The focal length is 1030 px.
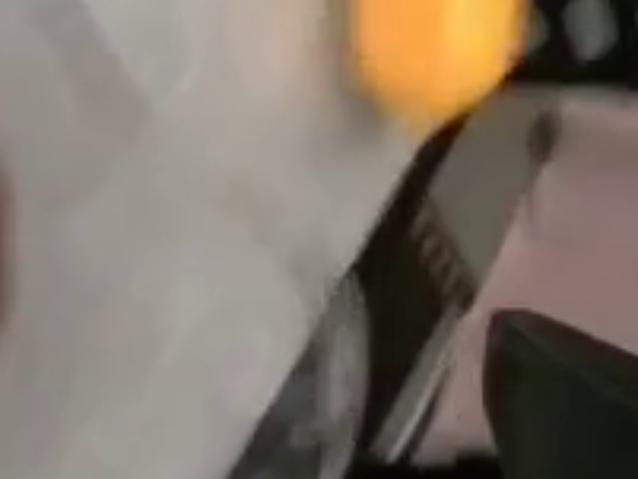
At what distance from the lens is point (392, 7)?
0.312 m

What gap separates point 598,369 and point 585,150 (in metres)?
2.422

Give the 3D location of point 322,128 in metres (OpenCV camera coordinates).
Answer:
(0.000, -0.036, 0.340)

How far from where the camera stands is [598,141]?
2440 millimetres

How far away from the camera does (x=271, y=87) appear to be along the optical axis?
0.315m

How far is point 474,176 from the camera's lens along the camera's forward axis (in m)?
2.385

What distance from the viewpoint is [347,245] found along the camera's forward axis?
1.184ft

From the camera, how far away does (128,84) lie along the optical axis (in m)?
0.266

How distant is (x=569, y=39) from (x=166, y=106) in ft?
1.514

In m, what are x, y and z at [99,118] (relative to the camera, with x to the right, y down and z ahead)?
(-0.057, -0.031, 0.260)

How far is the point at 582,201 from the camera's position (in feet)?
7.801

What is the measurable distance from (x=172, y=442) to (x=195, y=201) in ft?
0.235

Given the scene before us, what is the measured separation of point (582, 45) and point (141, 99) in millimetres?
472

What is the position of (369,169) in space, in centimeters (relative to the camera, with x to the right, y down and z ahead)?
(1.6, -2.4, 36.4)

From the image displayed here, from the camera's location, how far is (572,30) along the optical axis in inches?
26.69

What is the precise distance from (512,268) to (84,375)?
7.092 ft

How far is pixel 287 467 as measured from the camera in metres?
0.352
